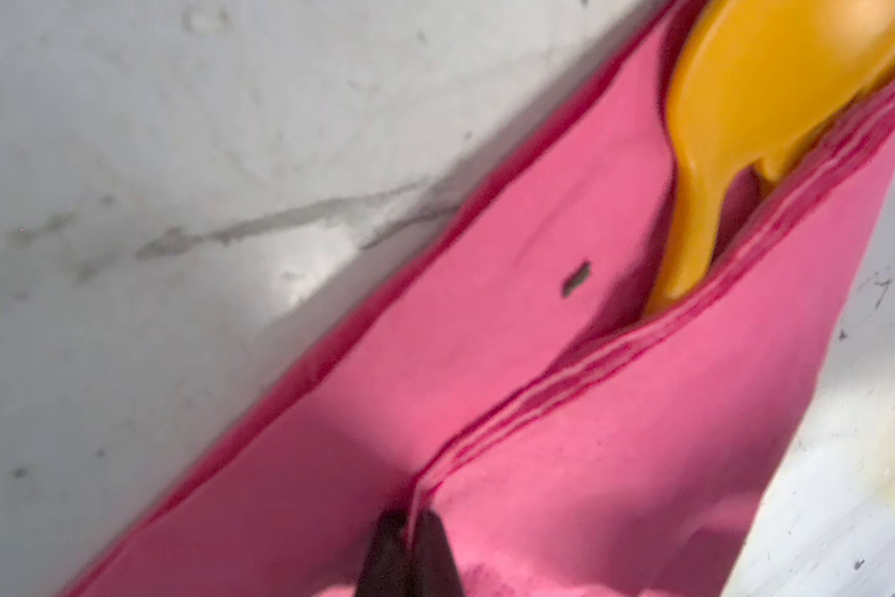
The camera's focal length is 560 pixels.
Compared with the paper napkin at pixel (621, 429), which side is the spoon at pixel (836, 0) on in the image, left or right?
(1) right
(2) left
1
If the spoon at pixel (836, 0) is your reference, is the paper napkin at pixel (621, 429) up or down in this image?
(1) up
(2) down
2
